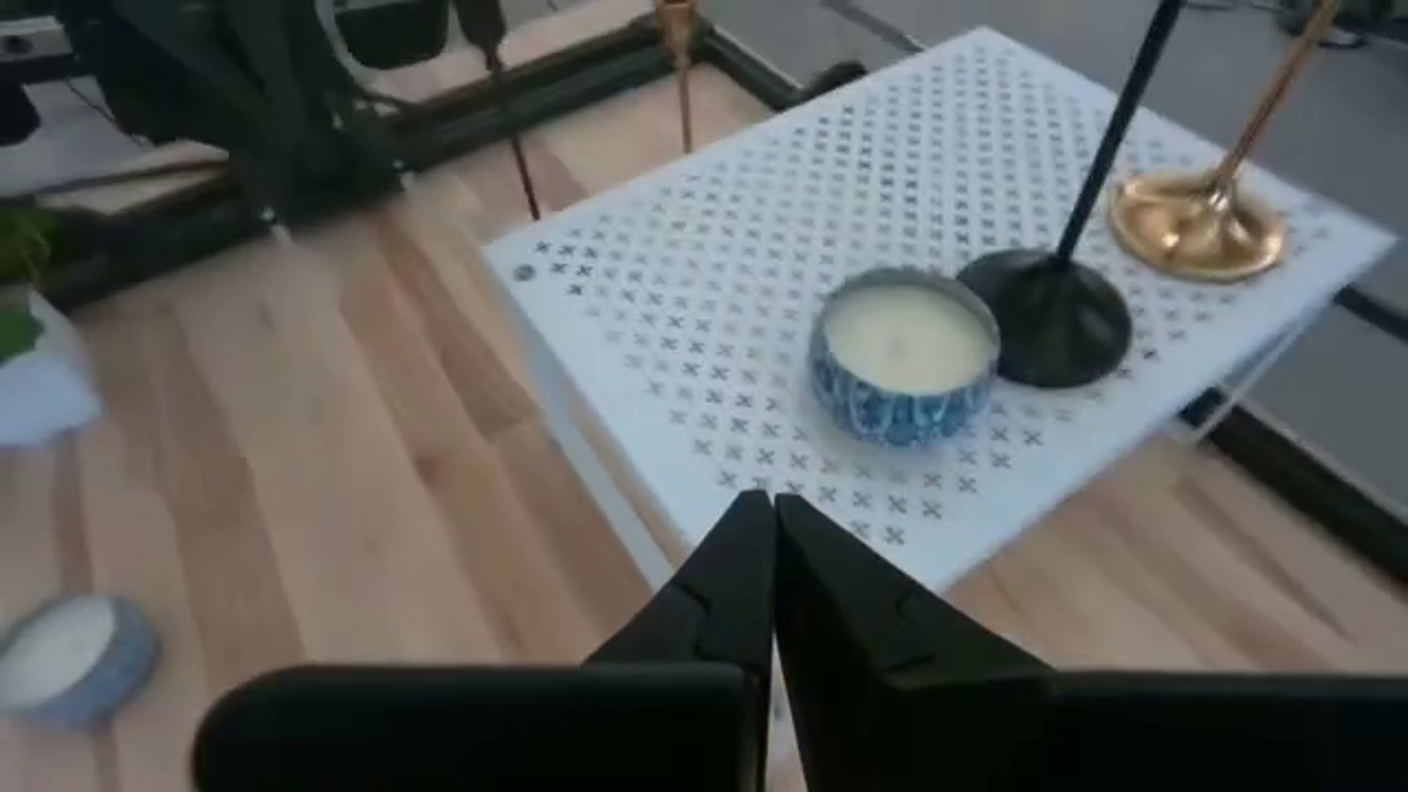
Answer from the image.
Question: The blue-patterned candle cup near <903, 355> — how wide is it in reality? Answer in a sentence.
Answer: The estimated width of the blue-patterned candle cup near <903, 355> is 58 mm.

Question: i wonder if the blue-patterned candle bowl near <903, 419> is wider than 83 mm
Reply YES or NO.
Answer: NO

Question: Range to the blue-patterned candle bowl near <903, 419>? Answer in a sentence.
Answer: The blue-patterned candle bowl near <903, 419> sits 224 mm from the camera.

